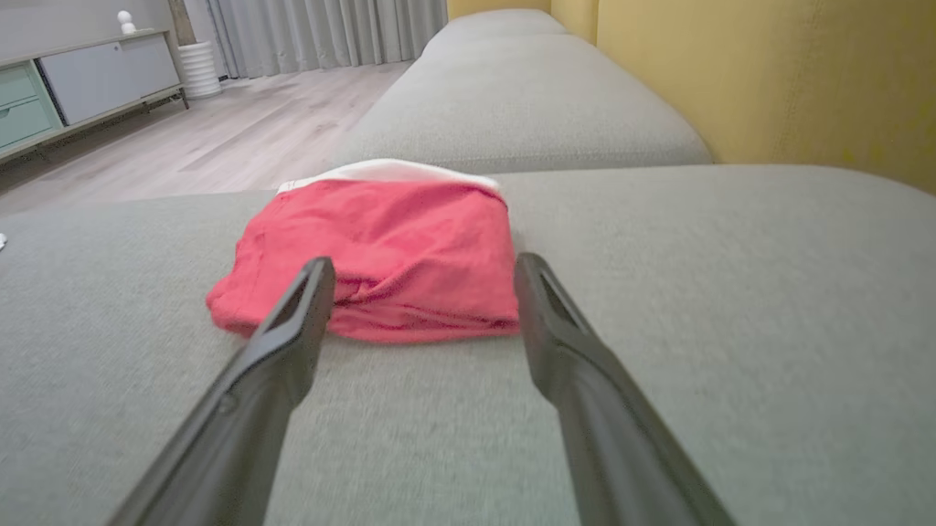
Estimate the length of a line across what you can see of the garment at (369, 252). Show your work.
Physical size ≈ 17.4 cm
Opposite edges: (234, 260), (512, 245)
Size in pixels = √((512 − 234)² + (260 − 245)²) = 278 px
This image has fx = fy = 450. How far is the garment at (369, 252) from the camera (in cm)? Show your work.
Depth = focal length × physical size ÷ size in pixels = 450 × 17.4 ÷ 278 = 28.2 cm
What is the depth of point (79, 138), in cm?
254.5
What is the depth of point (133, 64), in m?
2.478
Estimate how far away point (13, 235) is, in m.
0.466
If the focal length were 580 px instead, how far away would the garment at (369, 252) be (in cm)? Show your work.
Depth = focal length × physical size ÷ size in pixels = 580 × 17.4 ÷ 278 = 36.3 cm
